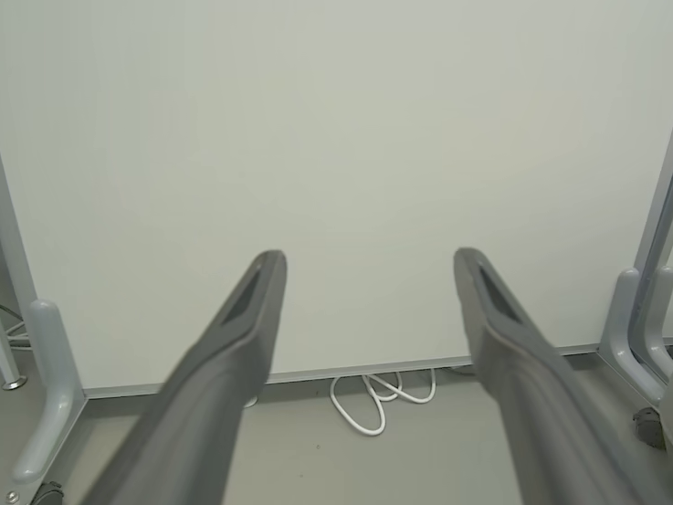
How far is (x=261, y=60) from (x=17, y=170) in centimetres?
34.5

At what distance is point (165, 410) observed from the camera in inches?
2.82

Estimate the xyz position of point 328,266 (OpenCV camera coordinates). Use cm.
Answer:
(-1.0, 2.0, 69.8)

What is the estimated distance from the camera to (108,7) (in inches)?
20.68

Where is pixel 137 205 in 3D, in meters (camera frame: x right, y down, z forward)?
(-0.268, -0.065, 0.633)

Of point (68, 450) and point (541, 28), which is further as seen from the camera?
point (68, 450)

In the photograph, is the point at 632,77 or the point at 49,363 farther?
the point at 49,363

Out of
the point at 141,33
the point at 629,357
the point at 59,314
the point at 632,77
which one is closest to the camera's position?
the point at 141,33

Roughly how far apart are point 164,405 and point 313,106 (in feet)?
1.848

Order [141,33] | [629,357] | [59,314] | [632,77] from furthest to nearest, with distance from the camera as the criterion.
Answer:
[629,357]
[59,314]
[632,77]
[141,33]

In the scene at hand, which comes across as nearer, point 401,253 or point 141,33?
point 141,33

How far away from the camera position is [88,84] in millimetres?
561

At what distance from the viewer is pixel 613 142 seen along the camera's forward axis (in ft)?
2.118

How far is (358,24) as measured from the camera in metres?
0.550

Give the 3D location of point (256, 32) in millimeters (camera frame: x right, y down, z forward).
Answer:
(-98, -272, 547)

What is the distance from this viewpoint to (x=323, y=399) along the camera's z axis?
829mm

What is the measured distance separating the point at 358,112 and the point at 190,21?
23.1 centimetres

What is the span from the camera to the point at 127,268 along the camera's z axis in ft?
2.211

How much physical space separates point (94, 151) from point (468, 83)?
1.651 feet

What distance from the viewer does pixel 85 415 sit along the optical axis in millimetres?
813

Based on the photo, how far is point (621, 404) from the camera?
0.783m

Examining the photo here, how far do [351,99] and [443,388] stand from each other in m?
0.558

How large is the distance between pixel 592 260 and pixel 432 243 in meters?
0.298
